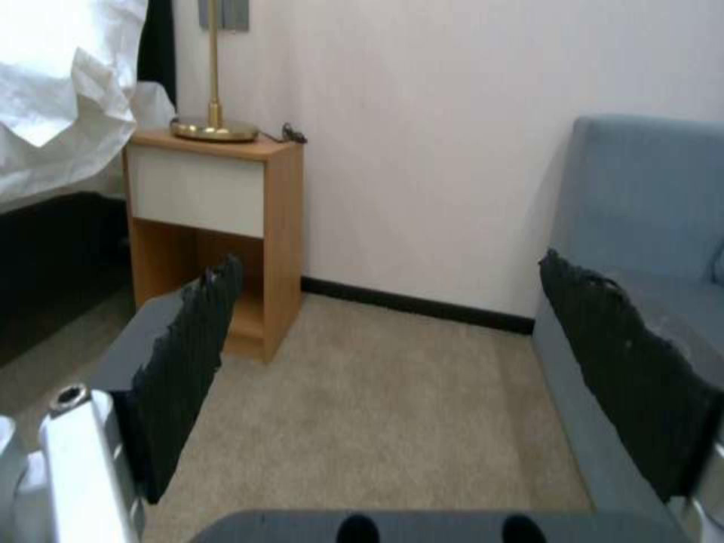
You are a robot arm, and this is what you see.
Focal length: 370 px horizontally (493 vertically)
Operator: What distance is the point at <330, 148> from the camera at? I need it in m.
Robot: Approx. 1.244 m.
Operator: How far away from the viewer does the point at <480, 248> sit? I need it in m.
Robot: Approx. 1.249 m.
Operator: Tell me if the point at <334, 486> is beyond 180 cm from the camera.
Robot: No.
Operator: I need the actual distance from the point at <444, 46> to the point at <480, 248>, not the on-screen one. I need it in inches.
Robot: Approx. 19.6 in.
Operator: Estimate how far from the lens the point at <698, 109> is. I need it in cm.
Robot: Approx. 105.8 cm.
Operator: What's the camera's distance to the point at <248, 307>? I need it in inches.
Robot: Approx. 44.0 in.
